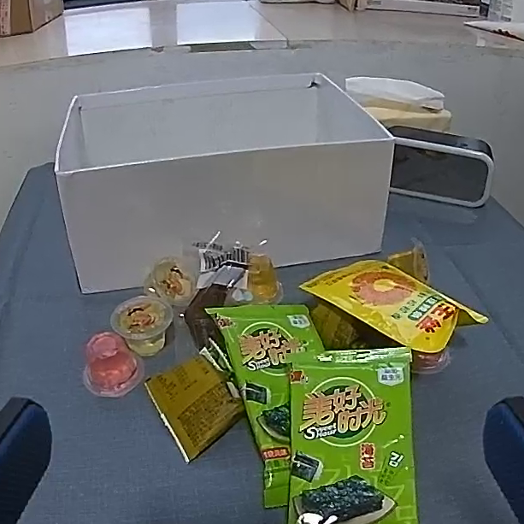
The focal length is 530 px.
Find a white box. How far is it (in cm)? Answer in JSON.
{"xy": [283, 161], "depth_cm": 42.2}
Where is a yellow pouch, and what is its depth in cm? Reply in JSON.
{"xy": [373, 291], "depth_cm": 38.0}
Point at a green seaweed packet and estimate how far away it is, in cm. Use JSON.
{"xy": [350, 511], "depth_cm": 25.6}
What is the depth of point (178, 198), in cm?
41.5
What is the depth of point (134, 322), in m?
0.378
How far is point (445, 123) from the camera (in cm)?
63.0
